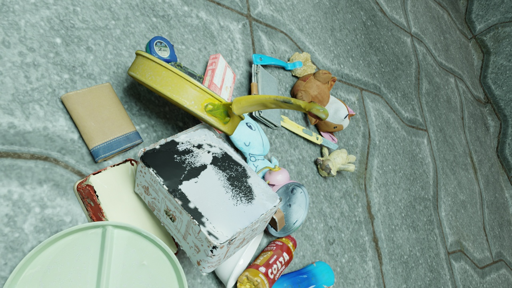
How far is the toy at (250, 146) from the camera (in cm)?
78.2
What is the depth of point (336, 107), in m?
0.898
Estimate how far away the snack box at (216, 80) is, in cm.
75.2
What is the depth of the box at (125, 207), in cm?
54.7
